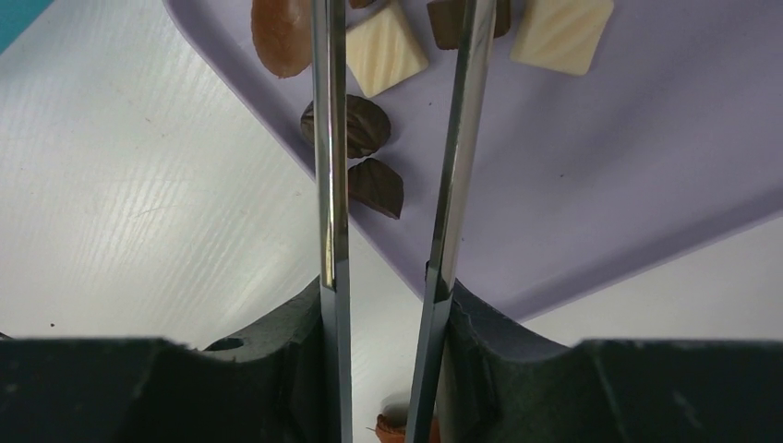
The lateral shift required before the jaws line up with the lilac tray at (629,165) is 3.9 in to the right.
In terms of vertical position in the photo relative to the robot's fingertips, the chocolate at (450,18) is further up.
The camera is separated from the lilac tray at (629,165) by 6.3 in.
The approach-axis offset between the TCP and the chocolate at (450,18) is 2.0 in.
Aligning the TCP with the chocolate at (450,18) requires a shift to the right.
